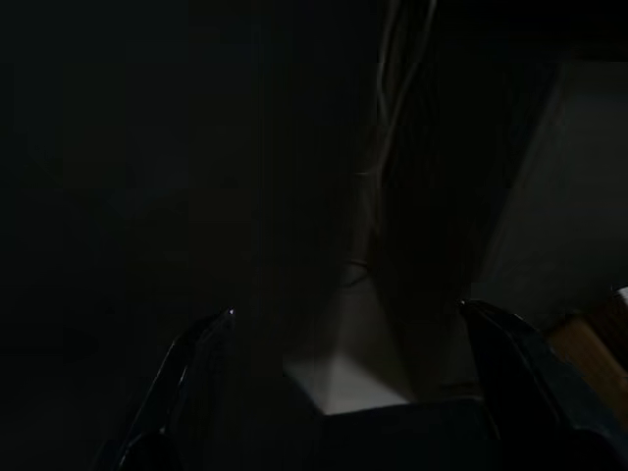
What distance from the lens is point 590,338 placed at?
673mm

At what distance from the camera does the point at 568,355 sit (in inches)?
27.39

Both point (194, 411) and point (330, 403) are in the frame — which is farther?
point (330, 403)

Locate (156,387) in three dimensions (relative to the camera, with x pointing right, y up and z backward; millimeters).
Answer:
(-29, -28, -71)

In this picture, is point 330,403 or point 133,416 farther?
point 330,403

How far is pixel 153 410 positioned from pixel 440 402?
2.938 ft

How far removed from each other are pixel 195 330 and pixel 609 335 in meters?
0.788

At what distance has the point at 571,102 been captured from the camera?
522 mm

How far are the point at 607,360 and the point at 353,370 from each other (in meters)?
0.527

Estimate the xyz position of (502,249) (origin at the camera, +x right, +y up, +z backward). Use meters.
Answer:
(0.302, -0.030, -0.639)

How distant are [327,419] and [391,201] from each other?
514mm

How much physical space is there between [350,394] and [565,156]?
67.1 cm

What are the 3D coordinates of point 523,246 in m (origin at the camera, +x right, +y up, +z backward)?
(0.338, -0.026, -0.644)

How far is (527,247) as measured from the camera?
647 millimetres

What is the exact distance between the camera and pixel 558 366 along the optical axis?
0.249ft

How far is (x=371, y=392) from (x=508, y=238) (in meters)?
0.508

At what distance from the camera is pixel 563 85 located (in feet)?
1.667

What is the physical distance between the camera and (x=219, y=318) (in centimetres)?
10.7

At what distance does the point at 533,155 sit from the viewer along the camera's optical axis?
554mm

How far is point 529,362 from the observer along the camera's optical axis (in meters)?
0.076
